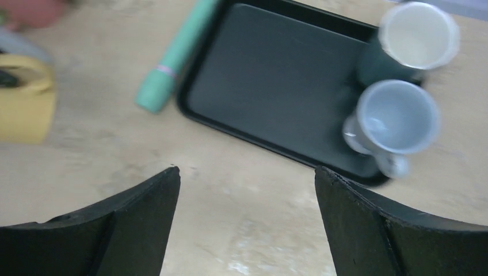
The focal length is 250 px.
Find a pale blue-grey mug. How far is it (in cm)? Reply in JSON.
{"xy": [393, 118], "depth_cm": 33.2}
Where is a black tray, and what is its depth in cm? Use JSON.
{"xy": [270, 86], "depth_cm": 39.9}
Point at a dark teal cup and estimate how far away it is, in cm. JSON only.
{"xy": [374, 65], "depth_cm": 31.5}
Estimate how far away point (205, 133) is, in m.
0.394
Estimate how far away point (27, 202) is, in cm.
39.4
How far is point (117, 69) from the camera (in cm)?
42.6
